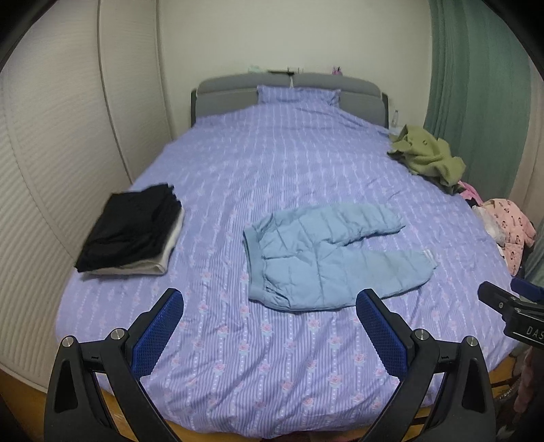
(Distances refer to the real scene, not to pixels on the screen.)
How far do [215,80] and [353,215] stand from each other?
1.837 m

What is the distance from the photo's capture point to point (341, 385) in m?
0.304

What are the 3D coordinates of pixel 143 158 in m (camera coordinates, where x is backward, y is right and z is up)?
(-1.614, -1.173, 0.681)

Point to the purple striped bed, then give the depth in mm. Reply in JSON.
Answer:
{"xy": [272, 170], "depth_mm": 816}

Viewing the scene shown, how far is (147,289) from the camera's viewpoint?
1.529 feet

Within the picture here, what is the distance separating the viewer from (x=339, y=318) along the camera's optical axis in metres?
0.398

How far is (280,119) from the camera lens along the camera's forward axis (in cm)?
129.0

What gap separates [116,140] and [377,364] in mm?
1953

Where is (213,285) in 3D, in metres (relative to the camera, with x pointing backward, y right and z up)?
(-0.471, -0.132, -0.127)

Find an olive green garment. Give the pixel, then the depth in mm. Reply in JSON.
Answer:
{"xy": [425, 156], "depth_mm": 797}

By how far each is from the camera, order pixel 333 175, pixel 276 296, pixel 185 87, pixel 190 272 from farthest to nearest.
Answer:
pixel 185 87
pixel 333 175
pixel 190 272
pixel 276 296

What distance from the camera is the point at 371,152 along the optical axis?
101.0 centimetres

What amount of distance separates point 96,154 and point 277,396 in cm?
166.7

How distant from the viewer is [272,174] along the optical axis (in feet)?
2.583

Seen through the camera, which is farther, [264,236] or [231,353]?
[264,236]

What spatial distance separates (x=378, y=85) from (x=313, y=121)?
1.148 meters

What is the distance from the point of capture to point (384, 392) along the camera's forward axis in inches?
10.90

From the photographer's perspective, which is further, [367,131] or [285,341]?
[367,131]

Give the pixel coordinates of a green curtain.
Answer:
(476,85)

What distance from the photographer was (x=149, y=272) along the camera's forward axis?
19.12 inches
